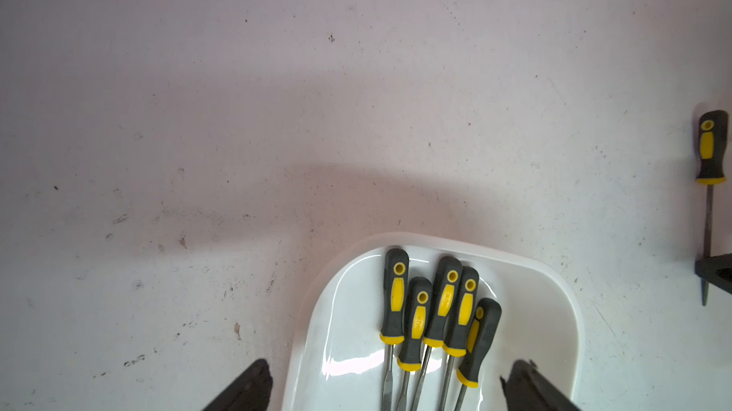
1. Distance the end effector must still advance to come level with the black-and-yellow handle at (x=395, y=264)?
3.5 in
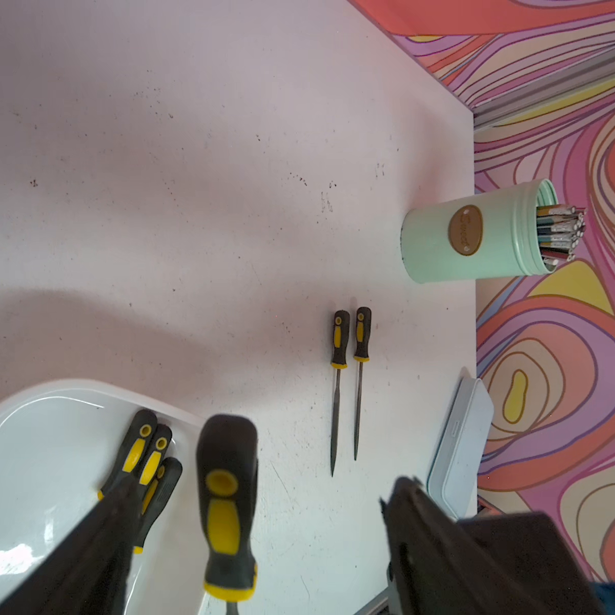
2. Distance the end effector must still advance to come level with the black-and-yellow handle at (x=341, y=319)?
10.7 in
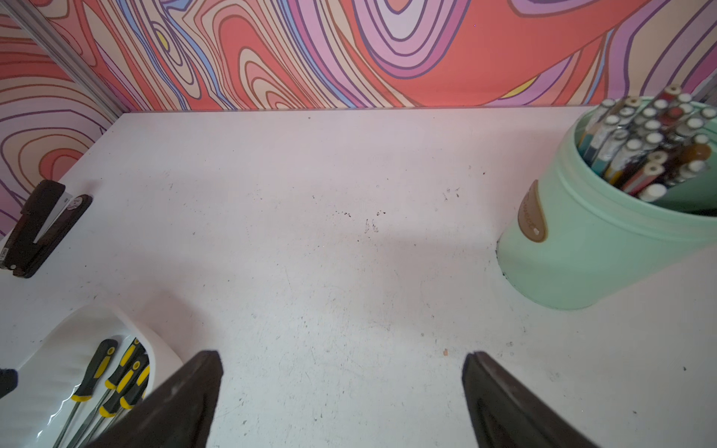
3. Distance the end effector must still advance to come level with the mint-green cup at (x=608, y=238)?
3.4 in
